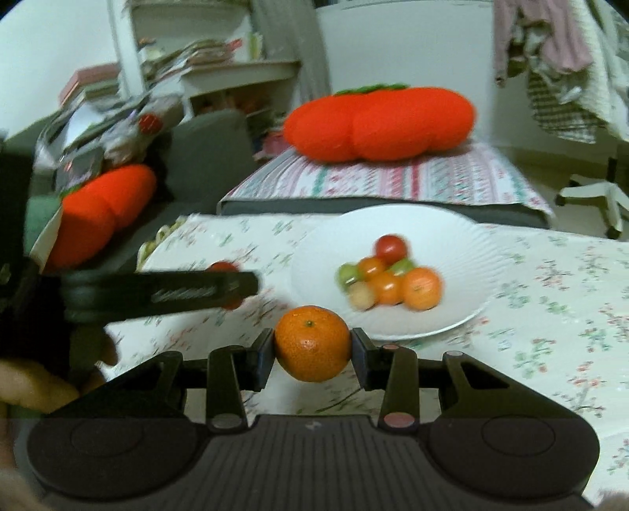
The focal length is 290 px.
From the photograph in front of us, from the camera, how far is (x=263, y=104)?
1.672m

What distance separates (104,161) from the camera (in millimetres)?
432

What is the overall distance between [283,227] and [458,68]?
1.615 m

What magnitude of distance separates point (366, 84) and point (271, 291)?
1735 millimetres

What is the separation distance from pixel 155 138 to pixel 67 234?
0.287m

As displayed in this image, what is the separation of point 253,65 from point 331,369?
1.501 m

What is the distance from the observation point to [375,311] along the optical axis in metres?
0.249

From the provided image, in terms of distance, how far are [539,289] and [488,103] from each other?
162.1 centimetres

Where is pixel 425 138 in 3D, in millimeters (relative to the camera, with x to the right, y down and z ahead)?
(161, -184, 368)

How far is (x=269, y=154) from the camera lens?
1682 mm

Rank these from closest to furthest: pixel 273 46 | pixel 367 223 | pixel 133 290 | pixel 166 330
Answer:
1. pixel 133 290
2. pixel 166 330
3. pixel 367 223
4. pixel 273 46

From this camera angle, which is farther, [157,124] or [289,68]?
[289,68]

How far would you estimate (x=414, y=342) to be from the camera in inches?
9.09

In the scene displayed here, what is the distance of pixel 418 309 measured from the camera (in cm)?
23.1

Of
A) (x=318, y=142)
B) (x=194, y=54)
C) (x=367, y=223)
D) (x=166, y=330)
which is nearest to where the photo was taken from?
(x=166, y=330)

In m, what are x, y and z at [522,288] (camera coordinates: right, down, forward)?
(0.223, 0.022, 0.253)

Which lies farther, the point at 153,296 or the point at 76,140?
the point at 76,140

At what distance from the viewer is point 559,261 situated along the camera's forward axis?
0.266 meters

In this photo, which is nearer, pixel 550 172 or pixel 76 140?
pixel 76 140

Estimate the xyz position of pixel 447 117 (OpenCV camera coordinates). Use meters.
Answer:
(0.202, -0.223, 0.361)

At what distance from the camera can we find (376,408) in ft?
0.625

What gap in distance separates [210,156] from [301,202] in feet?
0.823

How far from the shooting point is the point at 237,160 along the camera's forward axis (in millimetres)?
604
